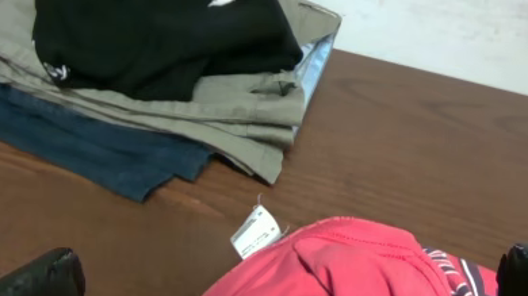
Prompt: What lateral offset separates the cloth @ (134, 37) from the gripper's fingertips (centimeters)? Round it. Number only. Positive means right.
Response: -12

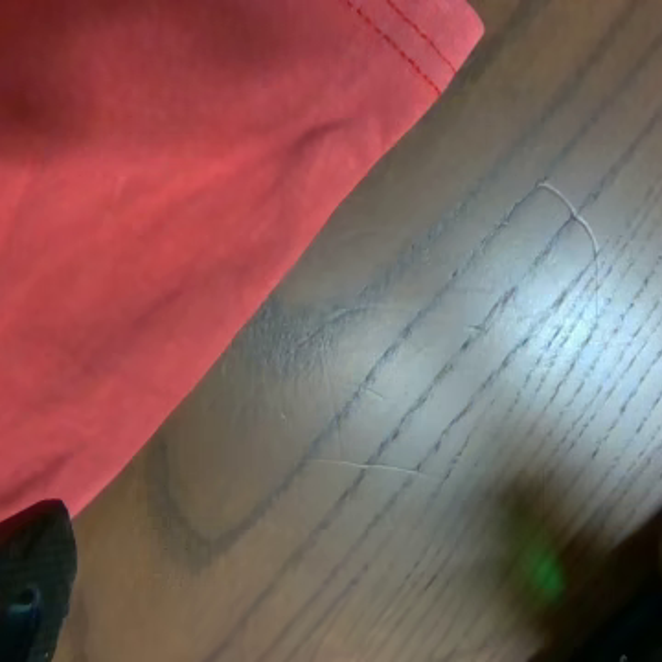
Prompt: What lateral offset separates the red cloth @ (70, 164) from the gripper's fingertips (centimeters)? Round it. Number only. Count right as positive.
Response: -8

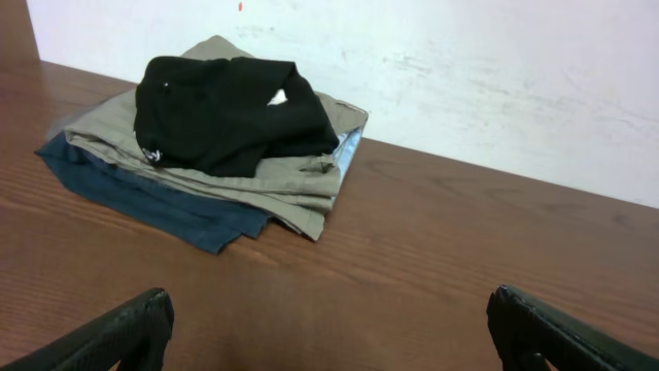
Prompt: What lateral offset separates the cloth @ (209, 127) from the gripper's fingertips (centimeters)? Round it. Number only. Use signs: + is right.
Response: -12

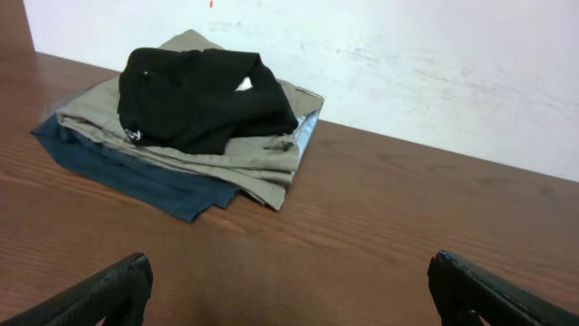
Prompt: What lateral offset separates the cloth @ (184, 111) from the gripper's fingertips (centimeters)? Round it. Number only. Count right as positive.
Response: -12

